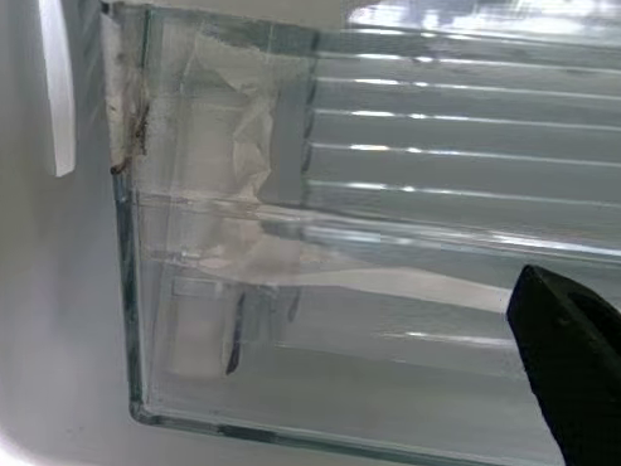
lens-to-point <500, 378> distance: 20.8 centimetres
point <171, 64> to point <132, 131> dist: 1.5 centimetres
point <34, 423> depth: 20.2 centimetres
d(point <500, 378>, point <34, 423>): 11.8 centimetres
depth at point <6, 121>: 15.3 centimetres
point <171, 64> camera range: 15.7 centimetres
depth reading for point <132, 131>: 16.2 centimetres
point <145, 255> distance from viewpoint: 18.3 centimetres
